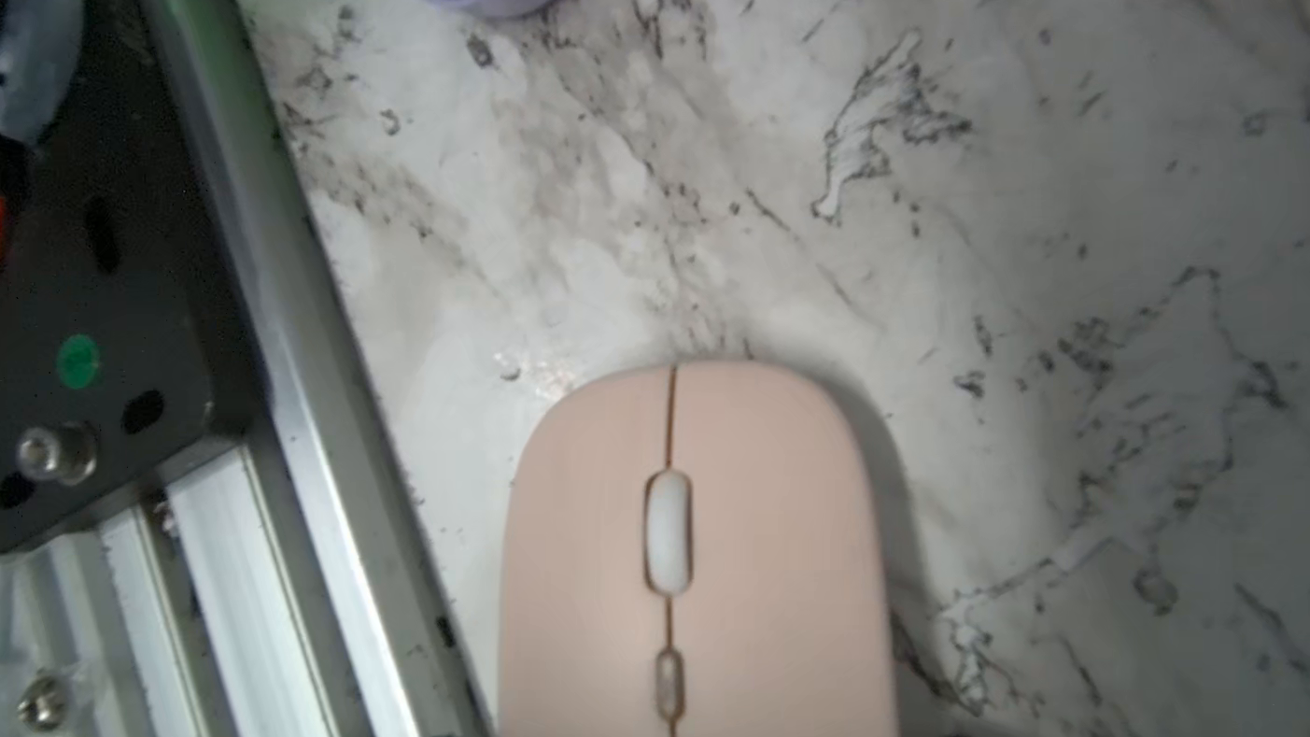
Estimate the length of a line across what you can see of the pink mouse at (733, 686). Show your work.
Real size ~ 6.0 cm
Edge pixels: (496, 704), (893, 675)
Size in the image = sqrt((893 - 496)**2 + (704 - 675)**2) = 398 px
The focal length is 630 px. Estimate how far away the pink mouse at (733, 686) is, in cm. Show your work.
Depth = focal length * real size / size in the image = 630 * 6.0 / 398 = 9.5 cm
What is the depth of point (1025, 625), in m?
0.096
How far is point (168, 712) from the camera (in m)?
0.128
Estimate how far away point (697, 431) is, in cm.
9.3
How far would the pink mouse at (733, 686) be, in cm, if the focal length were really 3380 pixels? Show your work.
Depth = focal length * real size / size in the image = 3380 * 6.0 / 398 = 51.0 cm
